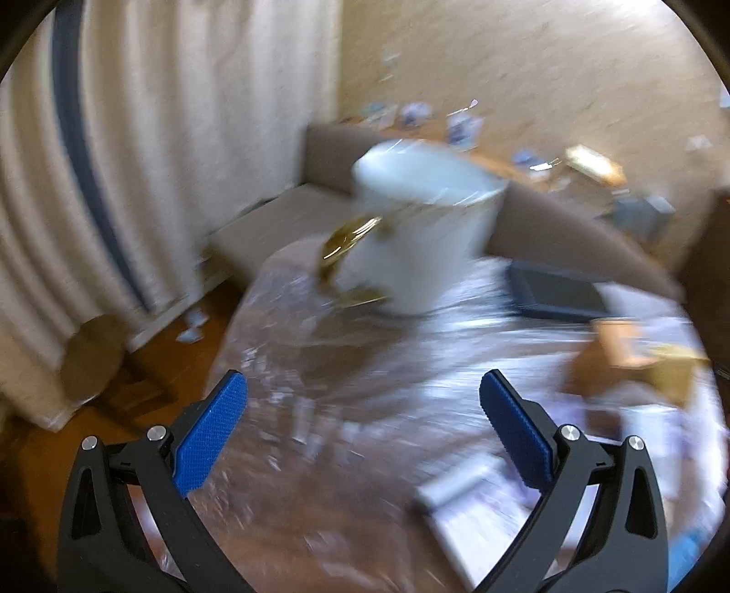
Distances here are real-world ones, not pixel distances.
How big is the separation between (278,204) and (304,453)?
4.136ft

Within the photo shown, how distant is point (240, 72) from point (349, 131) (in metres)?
0.572

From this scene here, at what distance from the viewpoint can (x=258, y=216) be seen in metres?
1.151

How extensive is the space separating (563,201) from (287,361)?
1080 millimetres

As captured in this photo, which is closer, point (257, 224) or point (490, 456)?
point (490, 456)

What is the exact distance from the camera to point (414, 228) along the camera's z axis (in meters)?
0.141

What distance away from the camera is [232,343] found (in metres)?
0.193

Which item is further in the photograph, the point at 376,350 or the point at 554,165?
the point at 554,165

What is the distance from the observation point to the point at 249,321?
8.17 inches

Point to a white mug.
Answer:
(349, 242)

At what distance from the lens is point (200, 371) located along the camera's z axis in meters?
1.058

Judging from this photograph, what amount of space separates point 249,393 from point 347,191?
1246 millimetres

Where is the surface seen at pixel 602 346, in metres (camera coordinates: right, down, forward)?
(0.167, 0.034, 0.140)

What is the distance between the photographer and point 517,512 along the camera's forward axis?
11.8 centimetres

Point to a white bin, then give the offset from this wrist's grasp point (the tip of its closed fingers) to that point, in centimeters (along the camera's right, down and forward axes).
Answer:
[429, 233], offset (3.6, -7.0, 1.6)

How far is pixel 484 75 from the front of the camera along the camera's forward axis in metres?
0.850

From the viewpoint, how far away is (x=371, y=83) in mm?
1147

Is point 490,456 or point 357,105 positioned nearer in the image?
point 490,456

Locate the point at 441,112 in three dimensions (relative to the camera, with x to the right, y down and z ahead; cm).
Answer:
(36.7, -85.6, 106.2)
